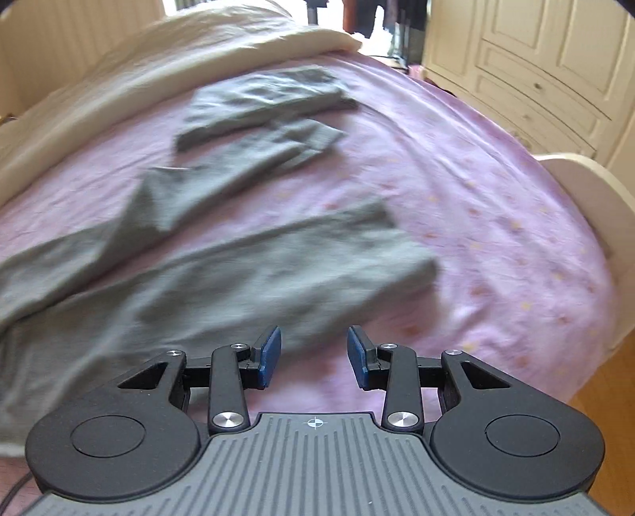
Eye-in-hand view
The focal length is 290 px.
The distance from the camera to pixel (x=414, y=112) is 18 inches.
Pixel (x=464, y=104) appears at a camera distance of 19 inches.
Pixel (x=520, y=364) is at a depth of 8 inches.
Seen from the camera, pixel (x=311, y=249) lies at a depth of 12 inches.
